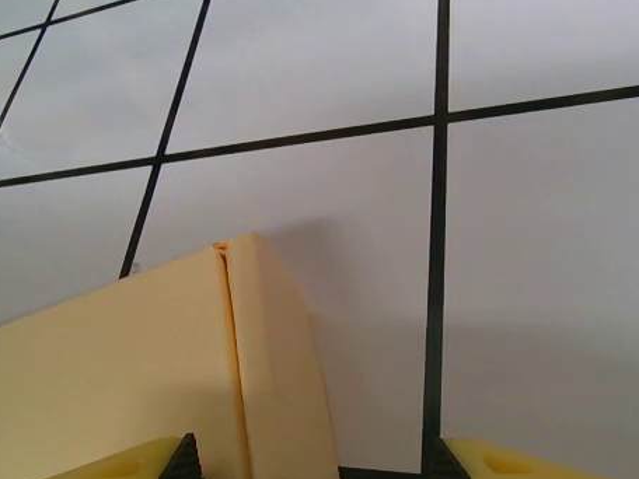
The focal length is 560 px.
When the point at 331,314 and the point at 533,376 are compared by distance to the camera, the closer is the point at 533,376.
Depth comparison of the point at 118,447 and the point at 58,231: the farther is the point at 58,231.
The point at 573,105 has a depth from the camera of 15 centimetres.
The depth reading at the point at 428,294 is 14 centimetres.
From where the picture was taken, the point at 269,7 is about 22 centimetres away.
